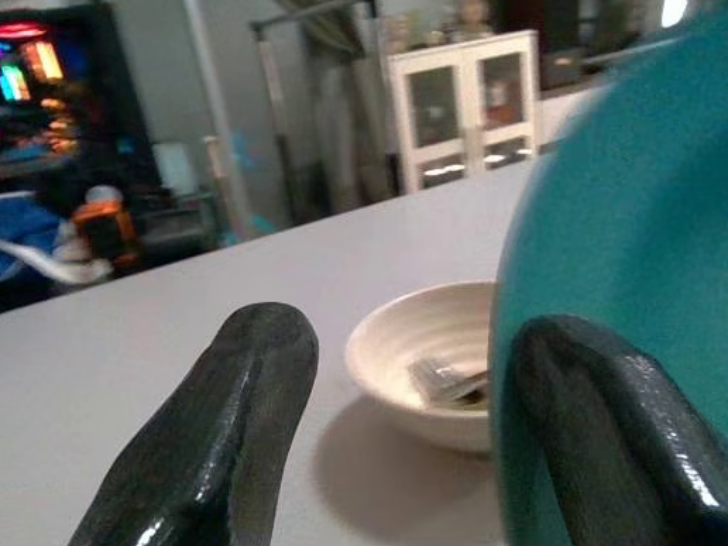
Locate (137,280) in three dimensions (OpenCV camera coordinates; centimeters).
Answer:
(-30.3, 1.0, 77.0)

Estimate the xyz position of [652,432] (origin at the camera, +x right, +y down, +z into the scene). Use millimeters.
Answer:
(33, 18, 64)

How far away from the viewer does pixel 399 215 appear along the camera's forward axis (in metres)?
0.836

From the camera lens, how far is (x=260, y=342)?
8.3cm

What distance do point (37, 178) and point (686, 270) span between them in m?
1.101

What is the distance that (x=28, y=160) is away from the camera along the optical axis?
1.078m

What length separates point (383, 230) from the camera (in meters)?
0.795

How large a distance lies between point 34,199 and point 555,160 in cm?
96.3

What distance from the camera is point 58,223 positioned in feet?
2.941

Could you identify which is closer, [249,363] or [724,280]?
[249,363]

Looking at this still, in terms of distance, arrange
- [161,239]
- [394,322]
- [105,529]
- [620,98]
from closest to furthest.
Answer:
1. [105,529]
2. [620,98]
3. [394,322]
4. [161,239]

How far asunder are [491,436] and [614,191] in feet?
0.185

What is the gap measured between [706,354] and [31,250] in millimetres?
866

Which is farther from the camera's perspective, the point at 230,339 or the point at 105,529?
the point at 230,339

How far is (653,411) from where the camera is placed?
2.61 inches

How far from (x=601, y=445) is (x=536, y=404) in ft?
0.066

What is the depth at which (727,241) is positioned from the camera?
12.4cm

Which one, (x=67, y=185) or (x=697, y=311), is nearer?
(x=697, y=311)

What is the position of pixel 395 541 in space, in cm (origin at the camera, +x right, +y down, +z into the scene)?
(1.6, 13.2, 28.1)

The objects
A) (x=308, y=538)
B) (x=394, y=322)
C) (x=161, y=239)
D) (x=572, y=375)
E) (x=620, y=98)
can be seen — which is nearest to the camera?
(x=572, y=375)

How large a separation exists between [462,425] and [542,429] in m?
0.195

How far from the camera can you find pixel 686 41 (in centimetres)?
11.7

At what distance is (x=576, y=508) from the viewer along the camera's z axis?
7.8cm
